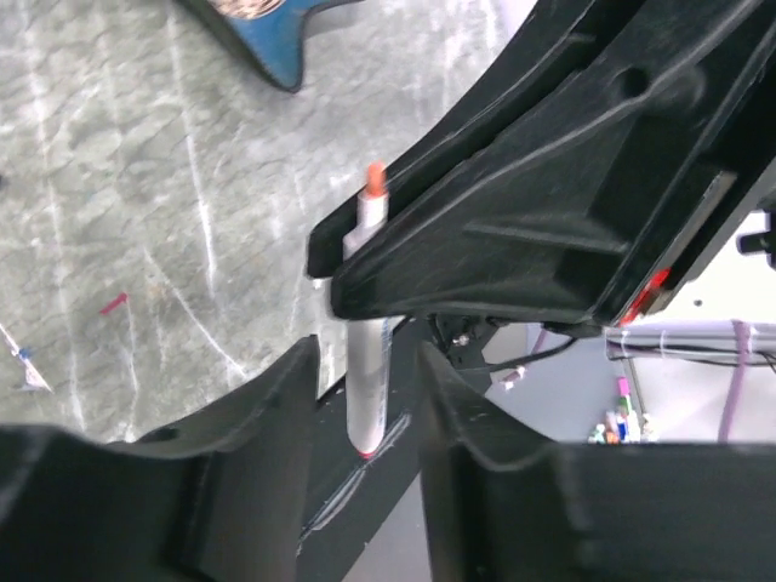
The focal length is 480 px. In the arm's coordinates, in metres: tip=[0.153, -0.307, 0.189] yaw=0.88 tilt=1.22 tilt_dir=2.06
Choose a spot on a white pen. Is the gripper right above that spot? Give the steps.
White pen: at (367, 336)
Where the gripper would land: (153, 357)
Gap right in the image ~ -0.017 m (as if seen from straight overhead; perspective puts the point's pixel right of the landing spot)
Gap up in the image ~ 0.003 m
Image right, in the arm's axes = (cos(yaw), sin(yaw)) = (cos(0.88), sin(0.88)) = (0.637, 0.771)
Image up, in the arm's axes = (-sin(yaw), cos(yaw)) = (-0.771, 0.637)
Move = gap right * image right + gap up * image up = -0.017 * (0.637, 0.771) + 0.003 * (-0.771, 0.637) = (-0.013, -0.011) m
New position = tip + move = (0.153, -0.307) + (-0.013, -0.011) = (0.140, -0.318) m
Distance to move = sqrt((-0.013)**2 + (-0.011)**2) = 0.017 m
Lined up (within 0.02 m)? 0.017 < 0.02, so yes
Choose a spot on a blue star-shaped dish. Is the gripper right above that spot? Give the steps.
Blue star-shaped dish: at (262, 30)
Where the gripper would land: (153, 357)
Gap right in the image ~ 0.037 m
Gap up in the image ~ 0.214 m
Image right, in the arm's axes = (cos(yaw), sin(yaw)) = (cos(0.88), sin(0.88)) = (0.637, 0.771)
Image up, in the arm's axes = (-sin(yaw), cos(yaw)) = (-0.771, 0.637)
Move = gap right * image right + gap up * image up = 0.037 * (0.637, 0.771) + 0.214 * (-0.771, 0.637) = (-0.141, 0.165) m
New position = tip + move = (0.153, -0.307) + (-0.141, 0.165) = (0.012, -0.142) m
Distance to move = sqrt((-0.141)**2 + 0.165**2) = 0.217 m
Lined up (within 0.02 m)? 0.217 >= 0.02, so no
